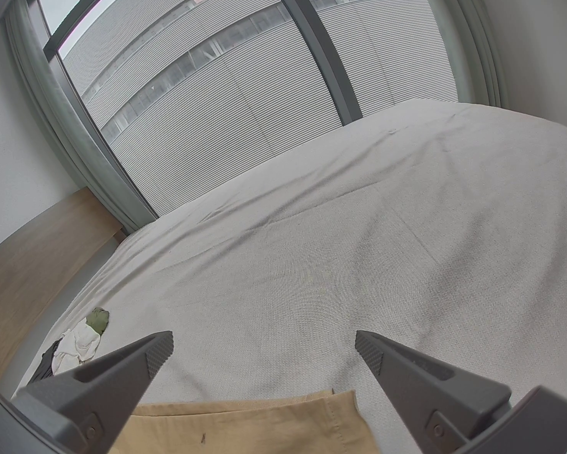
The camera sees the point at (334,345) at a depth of 16 cm.
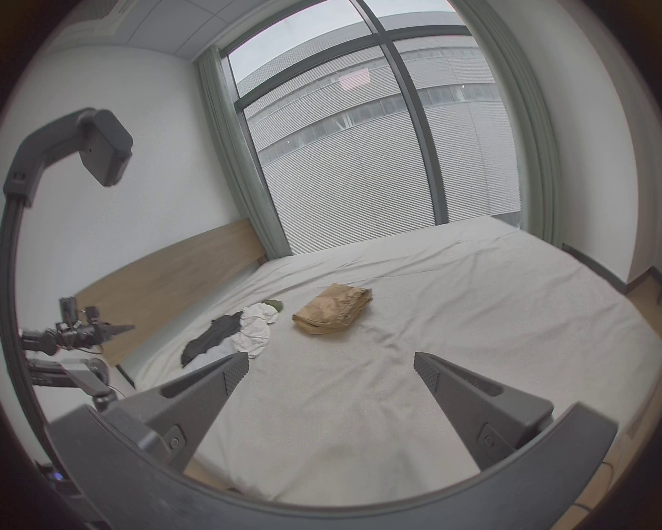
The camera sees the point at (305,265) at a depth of 125 cm.
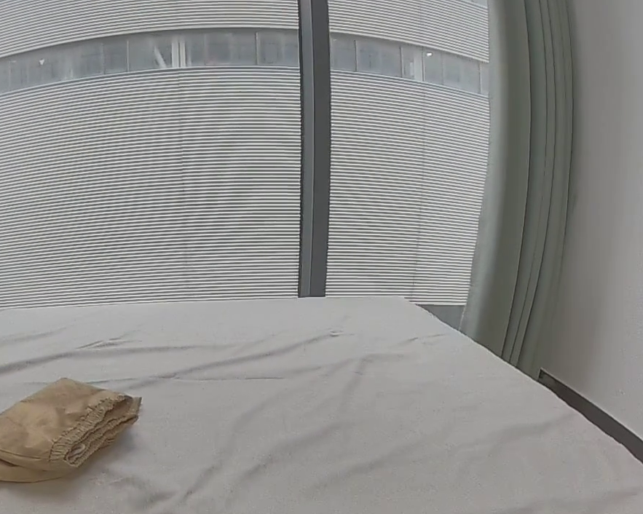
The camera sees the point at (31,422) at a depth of 41 cm.
